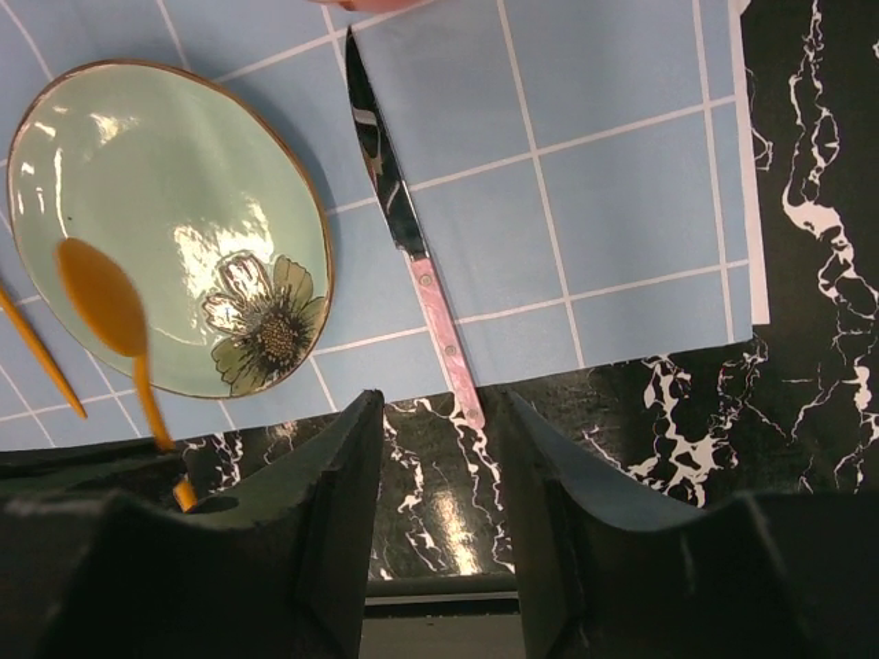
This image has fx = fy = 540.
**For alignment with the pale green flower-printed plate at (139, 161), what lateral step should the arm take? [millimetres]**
170 mm left

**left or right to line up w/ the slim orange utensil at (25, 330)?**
Left

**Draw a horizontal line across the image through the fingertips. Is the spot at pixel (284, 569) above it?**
No

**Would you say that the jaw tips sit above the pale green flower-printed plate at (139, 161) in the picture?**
No

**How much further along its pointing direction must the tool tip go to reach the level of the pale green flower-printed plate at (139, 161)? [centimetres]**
18.9 cm

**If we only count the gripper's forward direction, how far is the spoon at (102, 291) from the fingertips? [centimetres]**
4.5 cm

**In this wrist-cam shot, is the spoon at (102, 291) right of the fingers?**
No

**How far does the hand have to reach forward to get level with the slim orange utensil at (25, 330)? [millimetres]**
161 mm

